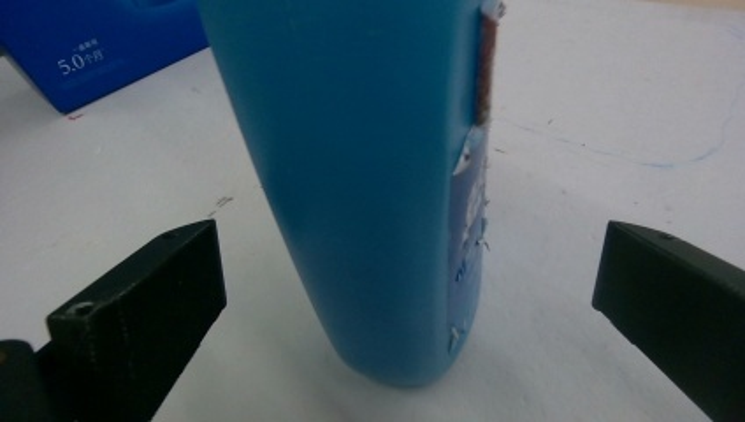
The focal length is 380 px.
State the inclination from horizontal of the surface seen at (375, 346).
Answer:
86°
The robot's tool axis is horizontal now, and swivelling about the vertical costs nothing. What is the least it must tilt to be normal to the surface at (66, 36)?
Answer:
0°
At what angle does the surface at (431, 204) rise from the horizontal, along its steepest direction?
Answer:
87°
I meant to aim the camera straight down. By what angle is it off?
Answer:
44°
